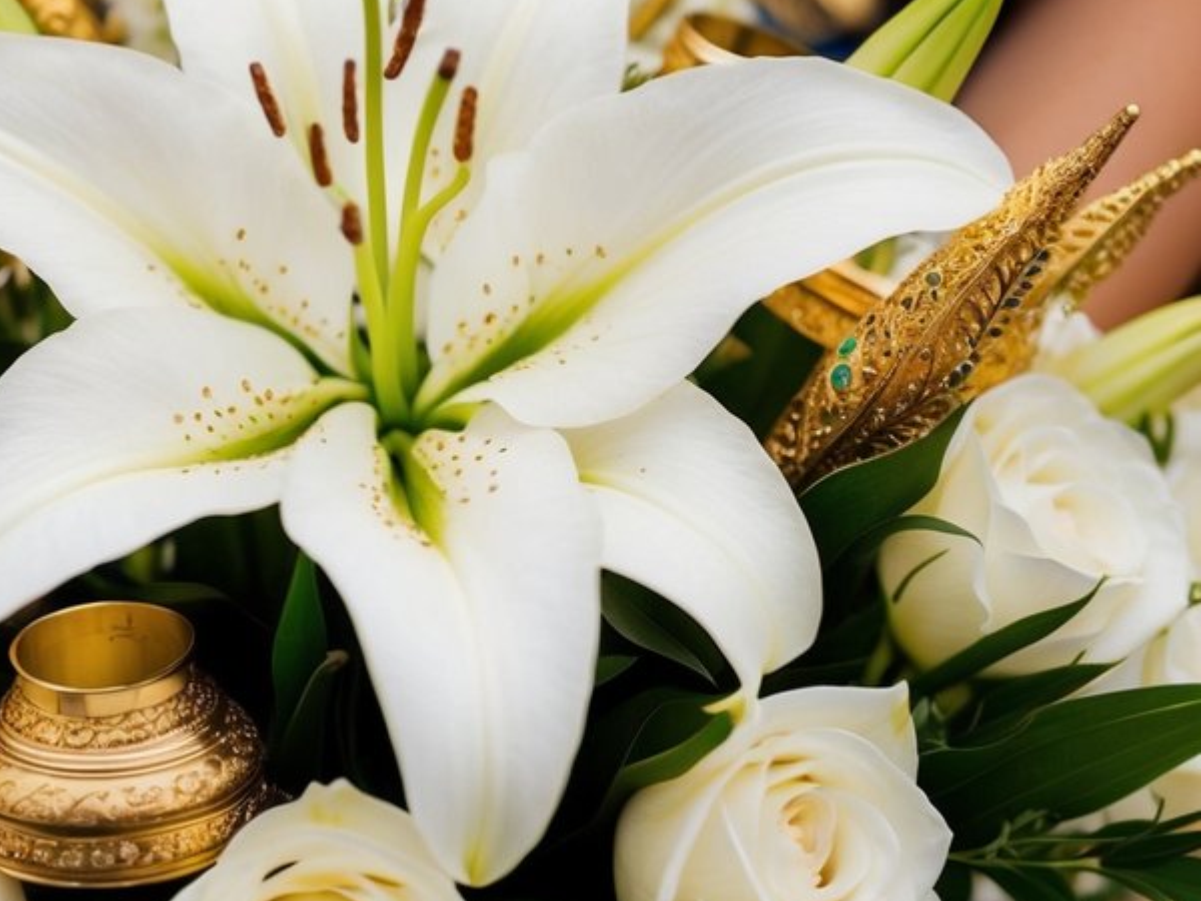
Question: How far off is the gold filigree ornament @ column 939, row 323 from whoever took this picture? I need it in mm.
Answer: 448 millimeters or so.

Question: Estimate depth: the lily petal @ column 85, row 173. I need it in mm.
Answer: I'd estimate 446 millimeters.

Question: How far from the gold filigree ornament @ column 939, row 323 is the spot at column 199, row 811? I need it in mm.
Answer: Roughly 139 millimeters.

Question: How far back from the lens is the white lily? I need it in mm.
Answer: 457 millimeters, roughly.

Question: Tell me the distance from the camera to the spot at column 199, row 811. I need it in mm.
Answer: Depth: 434 millimeters.

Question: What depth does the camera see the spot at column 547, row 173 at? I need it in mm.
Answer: 446 millimeters, roughly.

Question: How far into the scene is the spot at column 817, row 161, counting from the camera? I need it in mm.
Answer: About 429 millimeters.

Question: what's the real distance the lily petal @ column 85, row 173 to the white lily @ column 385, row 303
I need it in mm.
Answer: Around 52 millimeters, point to point.

